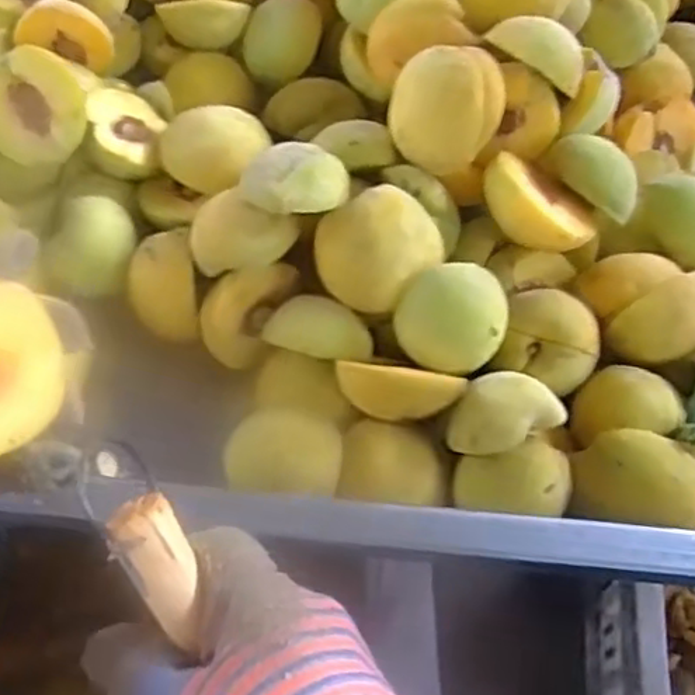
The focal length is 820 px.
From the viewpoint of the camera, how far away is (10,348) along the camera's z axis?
0.994 feet

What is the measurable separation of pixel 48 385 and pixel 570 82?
0.320m

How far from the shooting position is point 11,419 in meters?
0.302

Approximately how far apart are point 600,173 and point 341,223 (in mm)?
142

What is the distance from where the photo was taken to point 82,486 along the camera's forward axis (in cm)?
32.3

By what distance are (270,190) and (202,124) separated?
0.267 ft

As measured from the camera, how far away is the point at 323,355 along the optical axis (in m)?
0.417

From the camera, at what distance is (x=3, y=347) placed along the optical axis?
0.985 feet

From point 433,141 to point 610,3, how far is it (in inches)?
7.05

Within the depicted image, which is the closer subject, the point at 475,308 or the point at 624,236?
the point at 475,308

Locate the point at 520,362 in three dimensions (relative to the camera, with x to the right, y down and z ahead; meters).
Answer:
(0.089, 0.008, 0.435)

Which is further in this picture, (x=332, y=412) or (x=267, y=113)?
(x=267, y=113)

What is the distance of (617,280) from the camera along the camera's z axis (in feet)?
1.490

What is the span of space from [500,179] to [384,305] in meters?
0.093

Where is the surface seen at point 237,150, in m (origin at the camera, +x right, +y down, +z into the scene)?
(-0.061, -0.109, 0.451)

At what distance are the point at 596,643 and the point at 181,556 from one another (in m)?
0.471

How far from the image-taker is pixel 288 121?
510 mm

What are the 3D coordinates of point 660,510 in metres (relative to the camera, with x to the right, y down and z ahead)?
(0.146, 0.076, 0.402)

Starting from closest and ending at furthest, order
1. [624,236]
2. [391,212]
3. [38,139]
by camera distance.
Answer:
[391,212], [38,139], [624,236]

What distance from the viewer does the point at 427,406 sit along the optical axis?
40.5 cm

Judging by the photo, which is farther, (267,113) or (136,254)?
(267,113)

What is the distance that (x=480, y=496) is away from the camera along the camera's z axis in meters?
0.408

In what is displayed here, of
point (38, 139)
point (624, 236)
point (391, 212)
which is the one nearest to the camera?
point (391, 212)
